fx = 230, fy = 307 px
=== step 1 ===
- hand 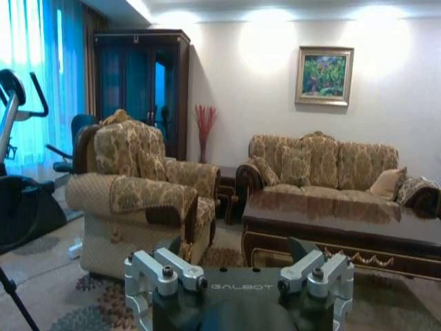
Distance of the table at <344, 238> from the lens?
approx. 1.59 metres
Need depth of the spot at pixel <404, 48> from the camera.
approx. 3.18 metres
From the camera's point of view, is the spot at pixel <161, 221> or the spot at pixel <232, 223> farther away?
the spot at pixel <232, 223>
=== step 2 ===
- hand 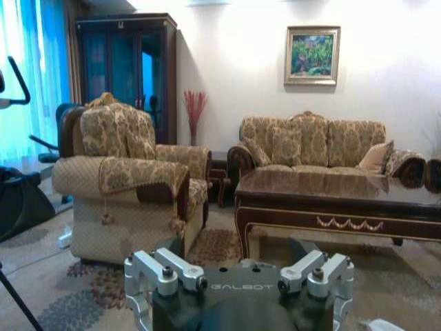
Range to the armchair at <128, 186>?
approx. 1.50 metres
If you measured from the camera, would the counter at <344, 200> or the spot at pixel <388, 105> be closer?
the counter at <344, 200>
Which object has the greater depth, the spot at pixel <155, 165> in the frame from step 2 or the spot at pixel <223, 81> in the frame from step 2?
the spot at pixel <223, 81> in the frame from step 2
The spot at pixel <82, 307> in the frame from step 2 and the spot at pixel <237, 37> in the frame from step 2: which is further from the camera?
the spot at pixel <237, 37> in the frame from step 2
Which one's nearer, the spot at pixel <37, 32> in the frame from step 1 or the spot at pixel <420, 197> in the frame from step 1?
the spot at pixel <420, 197> in the frame from step 1
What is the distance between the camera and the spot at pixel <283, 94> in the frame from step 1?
approx. 3.55 metres
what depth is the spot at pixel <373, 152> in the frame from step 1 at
approx. 3.09 metres
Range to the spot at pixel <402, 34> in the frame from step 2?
approx. 3.22 metres
